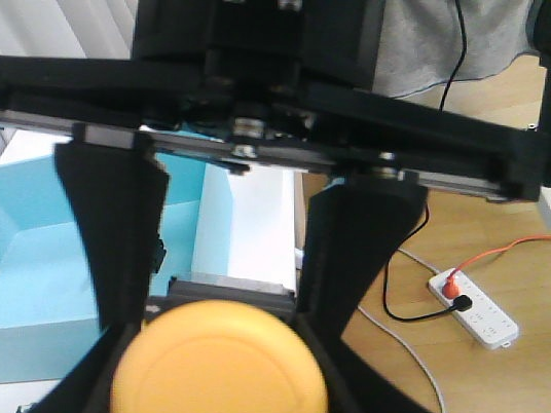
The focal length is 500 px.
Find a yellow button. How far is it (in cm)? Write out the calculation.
Location: (218, 396)
Edges: (111, 396), (326, 396)
Size in the image = 326 - 111 = 215 px
True size: about 3.8 cm
Depth = focal length * true size / size in the image = 500 * 3.8 / 215 = 8.8 cm
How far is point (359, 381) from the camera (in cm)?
8.6
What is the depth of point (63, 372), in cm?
46.7
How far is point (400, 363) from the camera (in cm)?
122.1
